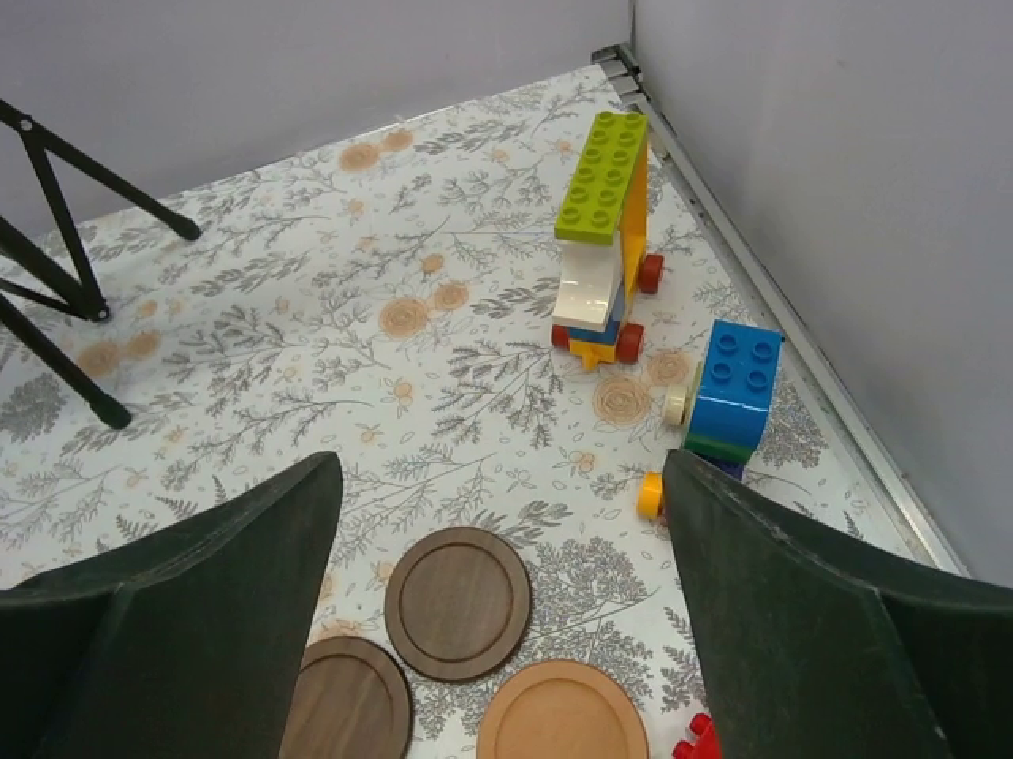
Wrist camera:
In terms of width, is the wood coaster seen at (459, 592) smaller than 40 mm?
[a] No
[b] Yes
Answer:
a
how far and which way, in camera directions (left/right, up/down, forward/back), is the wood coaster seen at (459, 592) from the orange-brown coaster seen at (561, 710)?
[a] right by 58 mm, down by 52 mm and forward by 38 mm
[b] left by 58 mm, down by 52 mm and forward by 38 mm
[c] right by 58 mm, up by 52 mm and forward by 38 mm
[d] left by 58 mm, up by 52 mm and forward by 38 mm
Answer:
d
